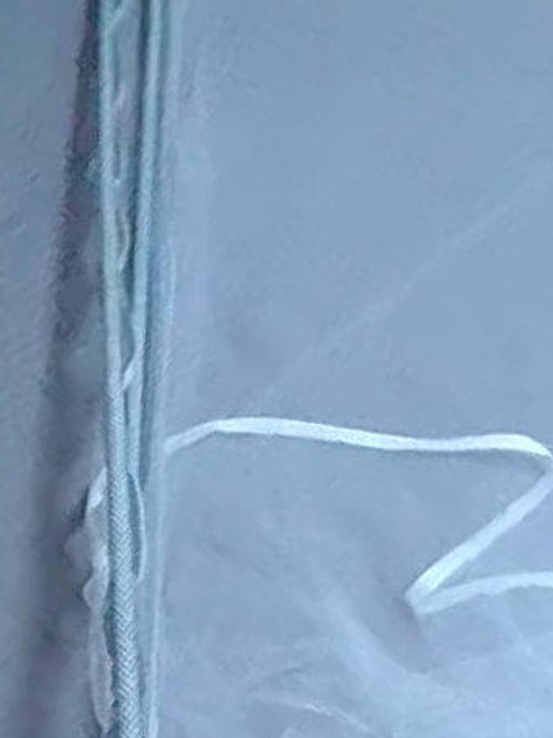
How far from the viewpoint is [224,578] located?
2.817 feet

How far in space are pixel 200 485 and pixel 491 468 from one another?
27.2 centimetres

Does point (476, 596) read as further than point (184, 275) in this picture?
No

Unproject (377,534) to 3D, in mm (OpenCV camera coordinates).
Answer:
(87, 149, 902)

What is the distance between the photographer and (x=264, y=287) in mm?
1045

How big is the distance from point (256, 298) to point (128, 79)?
11.47 inches

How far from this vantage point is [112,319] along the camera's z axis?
3.201ft

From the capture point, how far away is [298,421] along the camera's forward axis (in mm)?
964

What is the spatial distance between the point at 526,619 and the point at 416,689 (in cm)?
12.2

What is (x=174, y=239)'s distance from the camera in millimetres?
1044

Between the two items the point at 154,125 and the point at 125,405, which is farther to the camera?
the point at 154,125

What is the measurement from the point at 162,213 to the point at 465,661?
539 mm

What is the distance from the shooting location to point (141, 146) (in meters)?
1.072

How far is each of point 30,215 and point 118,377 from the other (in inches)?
8.59

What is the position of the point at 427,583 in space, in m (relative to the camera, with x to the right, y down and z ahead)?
(0.126, 0.183, 0.863)

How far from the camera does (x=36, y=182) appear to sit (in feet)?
3.449

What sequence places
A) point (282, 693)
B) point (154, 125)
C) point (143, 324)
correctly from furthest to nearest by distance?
point (154, 125) → point (143, 324) → point (282, 693)

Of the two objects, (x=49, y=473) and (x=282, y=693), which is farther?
(x=49, y=473)

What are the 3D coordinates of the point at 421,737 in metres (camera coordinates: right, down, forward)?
(0.108, 0.282, 0.770)

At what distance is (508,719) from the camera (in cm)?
79.3

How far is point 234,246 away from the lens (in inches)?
41.87

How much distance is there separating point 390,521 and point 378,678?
153mm

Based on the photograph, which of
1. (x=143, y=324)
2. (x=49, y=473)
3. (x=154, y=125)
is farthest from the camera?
(x=154, y=125)
